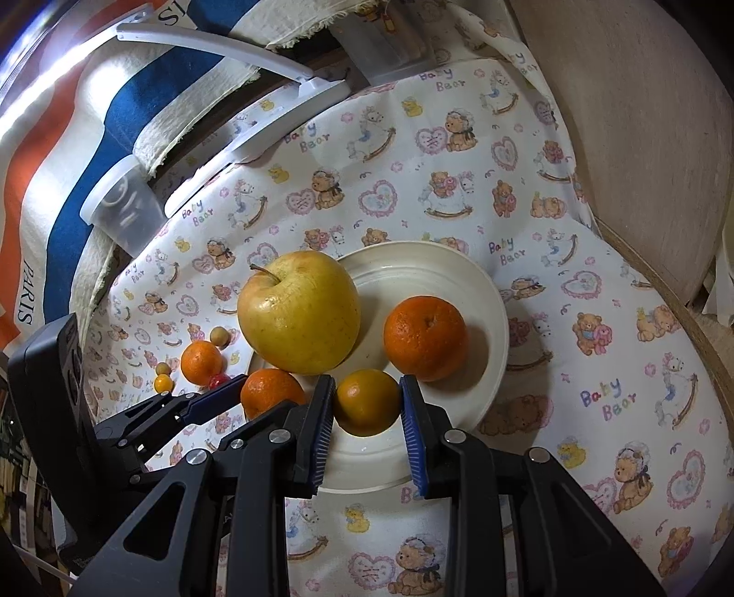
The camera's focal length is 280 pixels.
[INFO] true distance the spot at pixel (471,219) to the spot at pixel (375,211): 8.7 cm
[INFO] depth of the spot at pixel (379,167): 22.6 cm
[INFO] distant one of the spot at pixel (548,436), the spot at pixel (471,219): the spot at pixel (471,219)
[INFO] the spot at pixel (264,190) → the spot at pixel (380,548) length: 28.3 cm
[INFO] the spot at pixel (333,73) depth (from camera): 20.9 cm
[INFO] distance from the spot at pixel (379,167) to the spot at pixel (333,73): 12.3 cm
